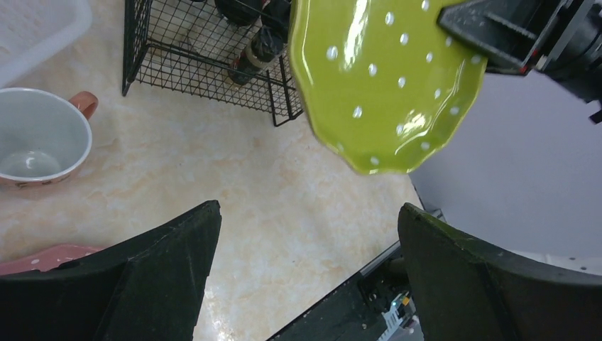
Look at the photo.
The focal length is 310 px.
Which of the two, the green plate at (390, 77) or the white basket at (42, 24), is closer to the gripper's fingertips right now?
A. the green plate B. the white basket
A
Which way along the left-right axis of the frame is the pink mug at (45, 127) from the hand?
A. left B. right
A
To put the white basket at (42, 24) at the pink mug at (45, 127), which way in the frame must it move? Choose up or down.
A. up B. down
B
